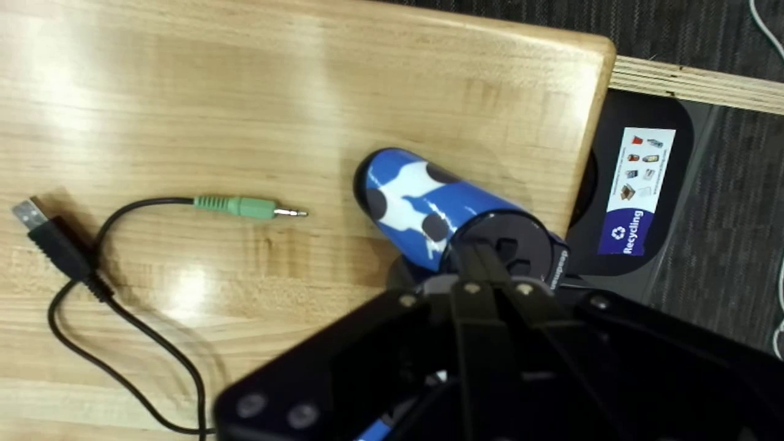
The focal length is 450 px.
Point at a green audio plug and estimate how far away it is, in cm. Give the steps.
Location: (236, 206)
Endpoints: (192, 201), (307, 214)
Span in pixels = sqrt((307 - 192)^2 + (214 - 201)^2) = 116 px
Physical span: about 5.1 cm
Depth = focal length * physical span / span in pixels = 450 * 5.1 / 116 = 19.8 cm
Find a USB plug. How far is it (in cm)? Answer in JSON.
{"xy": [60, 248], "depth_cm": 20.5}
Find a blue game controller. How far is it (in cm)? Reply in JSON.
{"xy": [456, 211], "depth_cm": 16.8}
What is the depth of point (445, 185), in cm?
17.9
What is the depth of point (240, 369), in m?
0.243
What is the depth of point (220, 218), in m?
0.216
